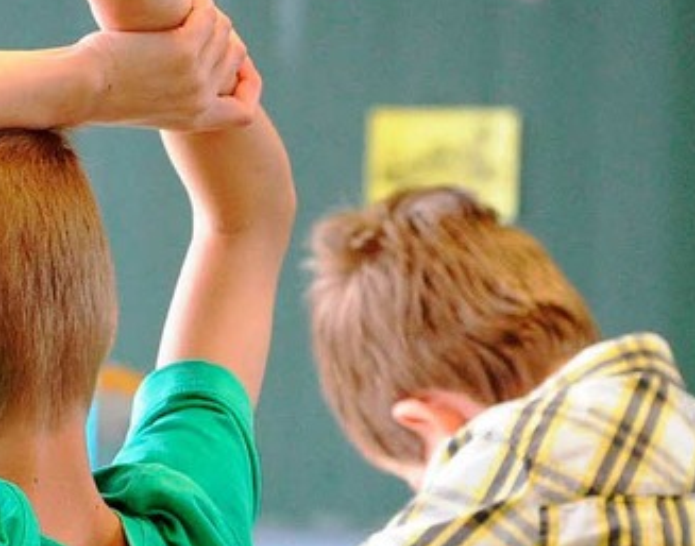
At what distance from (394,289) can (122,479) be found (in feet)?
3.91

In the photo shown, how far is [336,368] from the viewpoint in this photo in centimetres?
341

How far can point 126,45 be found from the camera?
202 cm

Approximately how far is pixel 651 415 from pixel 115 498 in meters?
0.85

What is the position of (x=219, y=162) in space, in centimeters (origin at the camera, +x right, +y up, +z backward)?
(-7, 6, -232)

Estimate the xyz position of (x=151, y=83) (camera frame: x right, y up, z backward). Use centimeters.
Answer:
(-10, 9, -203)

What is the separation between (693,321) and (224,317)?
2.68 metres

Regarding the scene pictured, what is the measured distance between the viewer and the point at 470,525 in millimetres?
2774

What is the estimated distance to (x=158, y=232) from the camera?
5017 millimetres

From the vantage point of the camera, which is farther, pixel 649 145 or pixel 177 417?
pixel 649 145

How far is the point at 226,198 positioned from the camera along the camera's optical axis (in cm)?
236

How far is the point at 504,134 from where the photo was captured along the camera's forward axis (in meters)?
5.01

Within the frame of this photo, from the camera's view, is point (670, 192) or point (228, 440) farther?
point (670, 192)

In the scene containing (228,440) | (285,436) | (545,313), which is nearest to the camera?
(228,440)

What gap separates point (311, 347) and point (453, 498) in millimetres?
2208

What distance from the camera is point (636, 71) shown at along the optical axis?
502 cm

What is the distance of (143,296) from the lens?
503 cm

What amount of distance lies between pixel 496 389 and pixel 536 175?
5.68 ft

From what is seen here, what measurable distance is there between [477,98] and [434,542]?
2279 millimetres

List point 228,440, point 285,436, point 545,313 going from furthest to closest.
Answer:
point 285,436
point 545,313
point 228,440

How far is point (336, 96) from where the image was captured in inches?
198

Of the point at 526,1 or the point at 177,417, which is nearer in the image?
the point at 177,417

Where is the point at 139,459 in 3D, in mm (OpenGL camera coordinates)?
(-114, -102, -2221)
